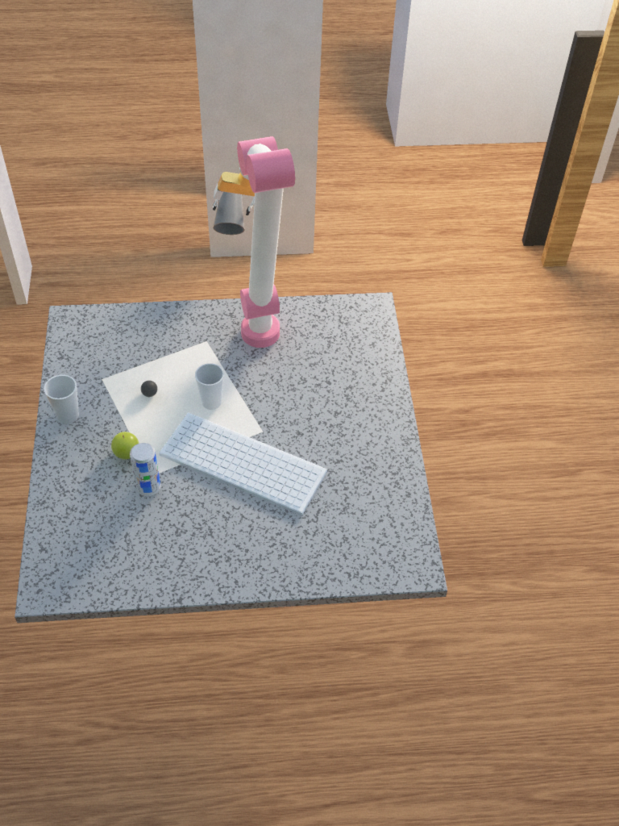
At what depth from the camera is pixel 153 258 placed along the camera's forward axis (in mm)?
3815

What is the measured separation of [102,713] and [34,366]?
1299 millimetres

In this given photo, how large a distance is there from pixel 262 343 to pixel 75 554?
69.7cm

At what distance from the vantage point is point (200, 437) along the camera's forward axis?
7.430 feet

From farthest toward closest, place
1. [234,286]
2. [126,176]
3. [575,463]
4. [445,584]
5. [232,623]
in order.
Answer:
[126,176] → [234,286] → [575,463] → [232,623] → [445,584]

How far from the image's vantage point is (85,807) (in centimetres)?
255.3

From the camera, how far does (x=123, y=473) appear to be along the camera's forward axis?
221.9 centimetres

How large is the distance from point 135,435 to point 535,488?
1493 millimetres

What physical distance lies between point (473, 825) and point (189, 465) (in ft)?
3.970

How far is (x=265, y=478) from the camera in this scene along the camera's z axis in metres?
2.199

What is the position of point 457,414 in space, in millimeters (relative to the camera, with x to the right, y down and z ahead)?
(503, 4, 3381)

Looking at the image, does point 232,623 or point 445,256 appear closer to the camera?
point 232,623

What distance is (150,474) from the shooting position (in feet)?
6.950

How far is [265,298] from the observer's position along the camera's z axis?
2.336 metres

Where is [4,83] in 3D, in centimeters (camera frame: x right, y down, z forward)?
(-137.9, -148.8, 449.7)

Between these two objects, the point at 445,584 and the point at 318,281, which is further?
the point at 318,281

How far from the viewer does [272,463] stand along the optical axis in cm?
222.5
